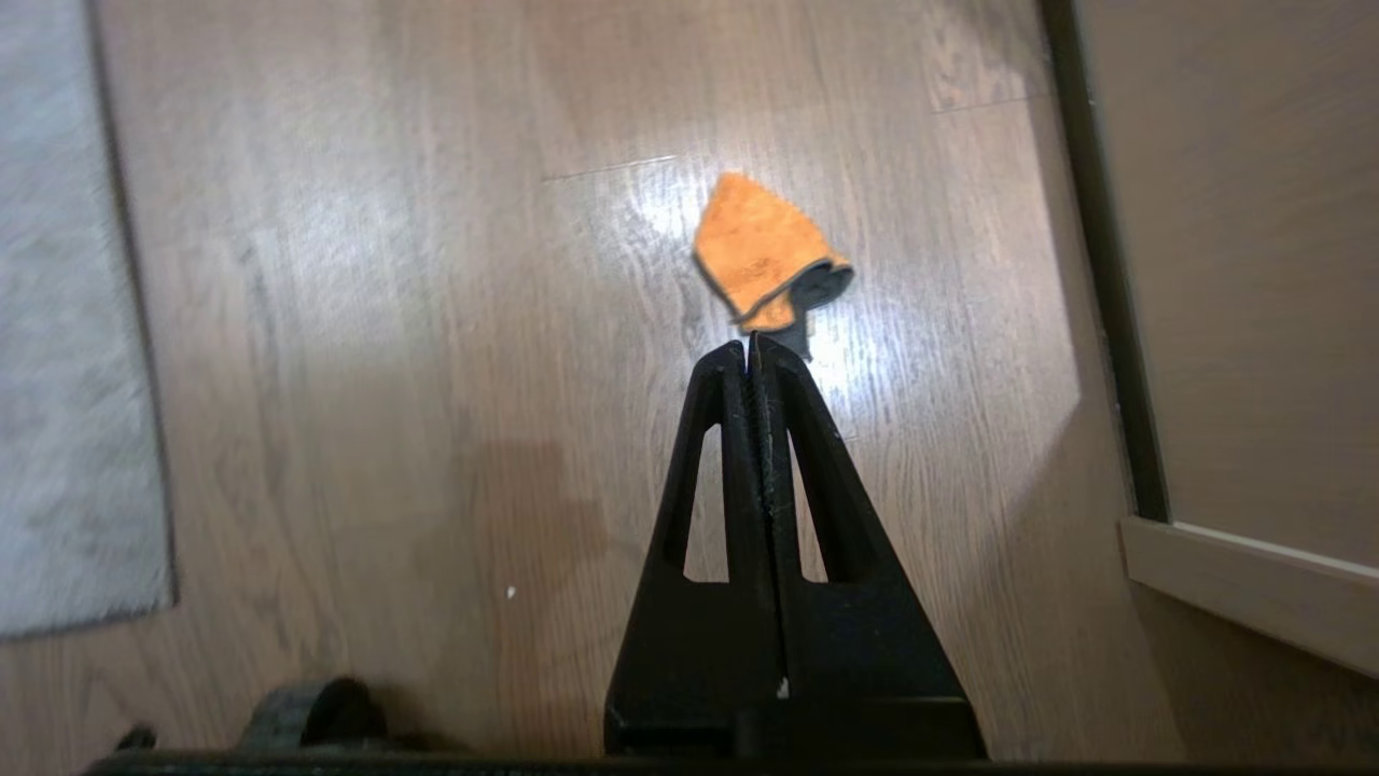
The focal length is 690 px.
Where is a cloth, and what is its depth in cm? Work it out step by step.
Position in the image: (757, 251)
Edges: (696, 228), (832, 301)
Apparent size = √((832 − 696)² + (301 − 228)²) = 154 px
Real size ≈ 14.9 cm
Depth = focal length × real size / apparent size = 690 × 14.9 / 154 = 66.8 cm
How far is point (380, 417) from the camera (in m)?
0.658
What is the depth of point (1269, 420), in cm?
49.9
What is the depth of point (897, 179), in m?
0.680
